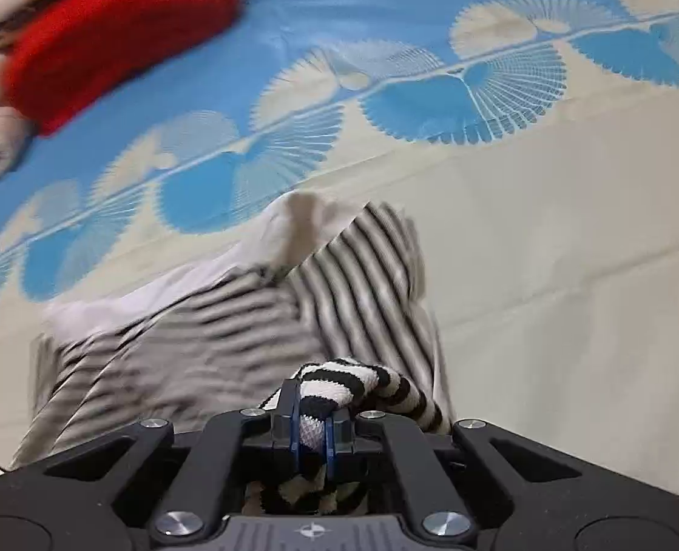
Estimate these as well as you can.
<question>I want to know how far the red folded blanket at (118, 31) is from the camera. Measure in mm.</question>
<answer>775 mm</answer>
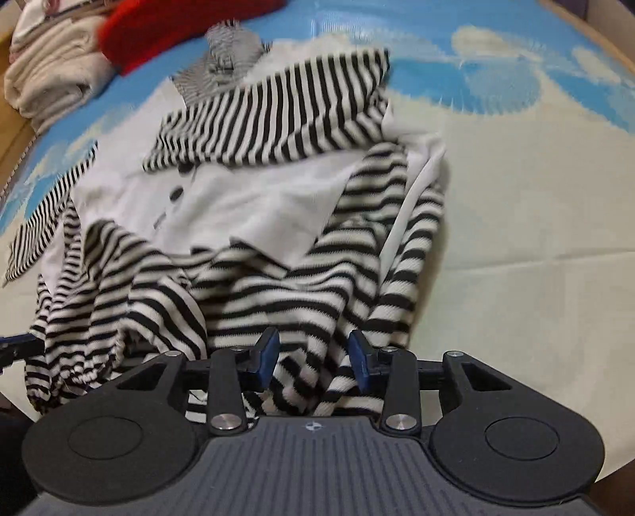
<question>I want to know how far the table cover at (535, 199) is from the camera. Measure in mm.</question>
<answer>200 mm</answer>
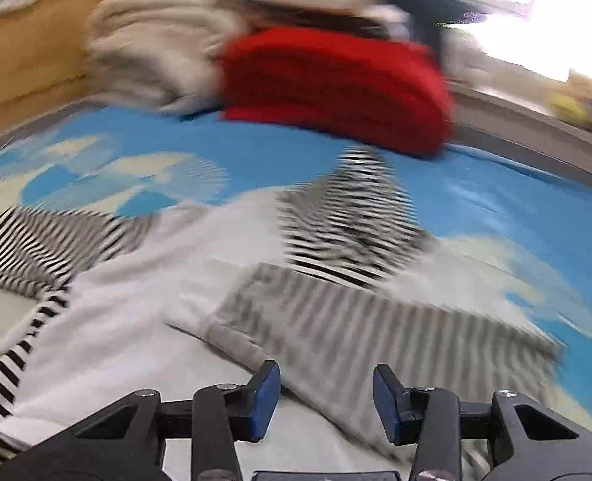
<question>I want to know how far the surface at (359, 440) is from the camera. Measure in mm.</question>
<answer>229 mm</answer>
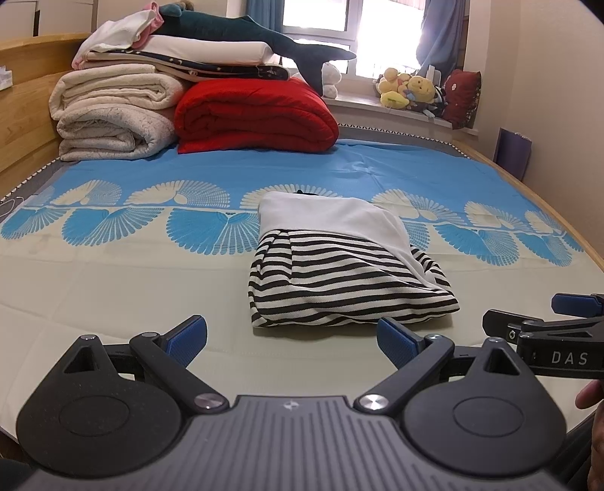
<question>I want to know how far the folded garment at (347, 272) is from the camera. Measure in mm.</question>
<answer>392 mm</answer>
